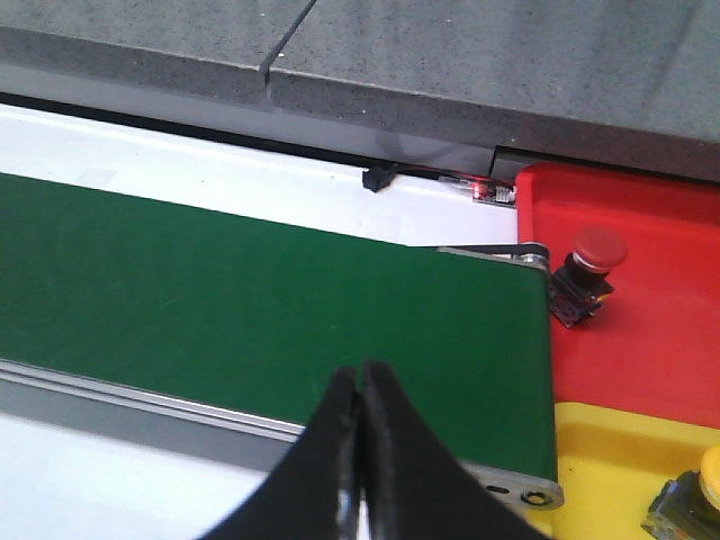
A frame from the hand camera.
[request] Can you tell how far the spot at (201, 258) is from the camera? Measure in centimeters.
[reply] 37.4
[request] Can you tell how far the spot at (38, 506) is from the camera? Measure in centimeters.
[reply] 32.6
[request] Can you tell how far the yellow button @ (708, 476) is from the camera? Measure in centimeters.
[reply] 28.4
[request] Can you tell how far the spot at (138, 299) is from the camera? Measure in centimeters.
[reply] 34.6
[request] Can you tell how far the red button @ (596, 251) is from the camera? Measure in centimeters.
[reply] 38.9
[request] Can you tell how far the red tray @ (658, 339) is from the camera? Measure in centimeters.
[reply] 43.3
